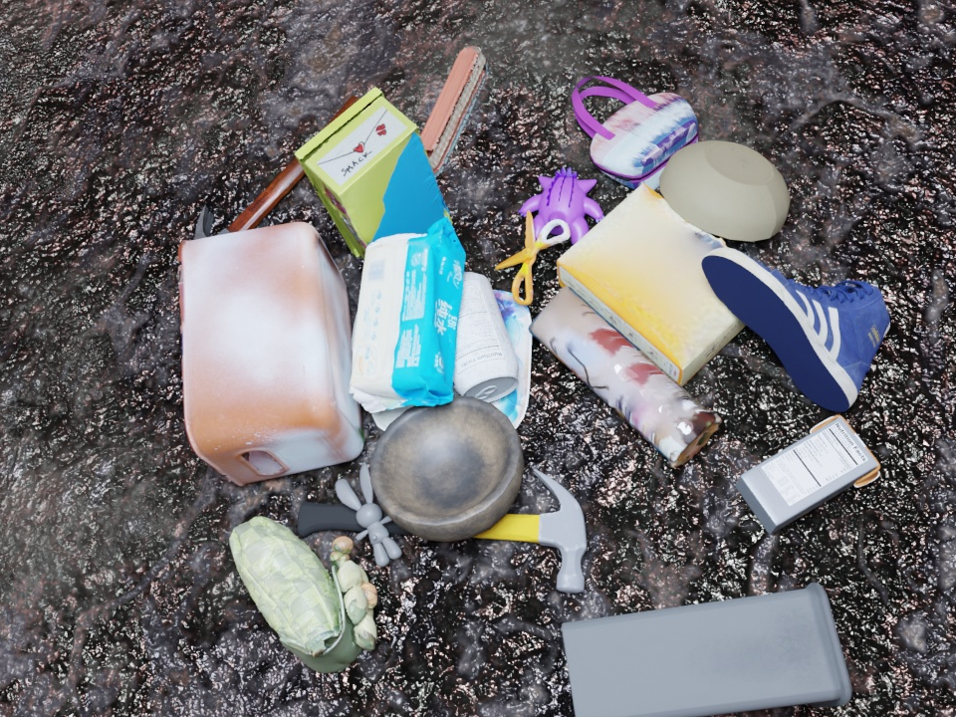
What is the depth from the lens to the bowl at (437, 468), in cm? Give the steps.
Edges: (369, 468), (523, 468)
Real size across the view ≈ 16.4 cm
Size in the image = 523 − 369 = 154 px
Focal length ≈ 910 px
Distance = focal length × real size / size in the image = 910 × 16.4 / 154 = 96.9 cm
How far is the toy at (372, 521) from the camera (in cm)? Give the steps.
Edges: (344, 478), (382, 566)
Real size across the view ≈ 10.4 cm
Size in the image = √((382 − 344)² + (566 − 478)²) = 96 px
Distance = focal length × real size / size in the image = 910 × 10.4 / 96 = 98.6 cm
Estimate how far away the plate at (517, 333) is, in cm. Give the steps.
Edges: (510, 292), (378, 427)
Real size across the view ≈ 22.2 cm
Size in the image = √((510 − 378)² + (427 − 292)²) = 189 px
Distance = focal length × real size / size in the image = 910 × 22.2 / 189 = 106.9 cm
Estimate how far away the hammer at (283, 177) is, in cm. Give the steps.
Edges: (199, 218), (358, 98)
Real size across the view ≈ 26.3 cm
Size in the image = √((358 − 199)² + (218 − 98)²) = 199 px
Distance = focal length × real size / size in the image = 910 × 26.3 / 199 = 120.3 cm
